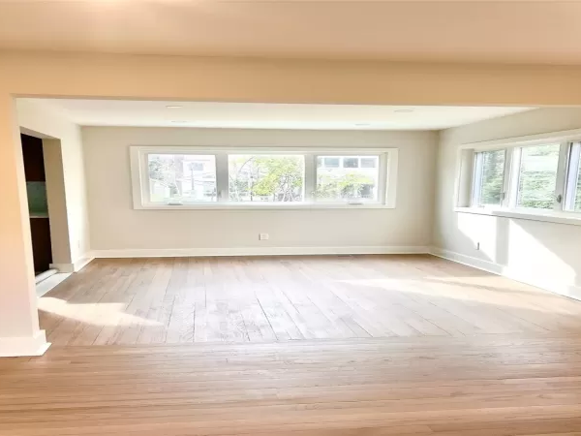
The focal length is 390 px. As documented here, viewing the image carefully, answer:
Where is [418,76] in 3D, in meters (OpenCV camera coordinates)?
(0.89, -0.98, 2.63)

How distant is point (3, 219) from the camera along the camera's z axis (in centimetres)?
262

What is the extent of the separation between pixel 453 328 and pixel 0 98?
3.70 metres

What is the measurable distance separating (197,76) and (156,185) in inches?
158

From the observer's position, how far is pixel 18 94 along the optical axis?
2.53 meters

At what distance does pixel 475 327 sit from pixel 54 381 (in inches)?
124

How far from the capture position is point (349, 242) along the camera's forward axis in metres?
6.53

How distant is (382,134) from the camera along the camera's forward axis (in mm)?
6294

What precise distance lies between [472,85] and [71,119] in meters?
4.85

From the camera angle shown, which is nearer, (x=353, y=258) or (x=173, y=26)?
(x=173, y=26)

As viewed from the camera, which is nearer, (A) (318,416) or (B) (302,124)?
(A) (318,416)

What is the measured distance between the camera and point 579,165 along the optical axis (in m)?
4.03

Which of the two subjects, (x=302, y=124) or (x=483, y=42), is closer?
(x=483, y=42)

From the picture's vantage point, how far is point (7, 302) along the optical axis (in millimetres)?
2723

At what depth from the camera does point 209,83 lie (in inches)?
101

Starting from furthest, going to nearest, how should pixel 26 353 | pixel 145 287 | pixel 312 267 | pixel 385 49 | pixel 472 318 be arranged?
1. pixel 312 267
2. pixel 145 287
3. pixel 472 318
4. pixel 26 353
5. pixel 385 49

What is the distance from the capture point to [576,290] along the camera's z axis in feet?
13.0

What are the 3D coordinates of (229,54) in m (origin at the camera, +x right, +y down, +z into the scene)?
(-0.39, -1.04, 2.49)

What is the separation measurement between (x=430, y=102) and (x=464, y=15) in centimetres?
88

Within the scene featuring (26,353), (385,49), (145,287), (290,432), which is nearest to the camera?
(290,432)

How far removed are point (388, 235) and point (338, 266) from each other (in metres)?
1.45

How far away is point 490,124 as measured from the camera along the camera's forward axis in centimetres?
508

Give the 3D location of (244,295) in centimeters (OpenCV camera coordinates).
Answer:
(-49, 84, 417)
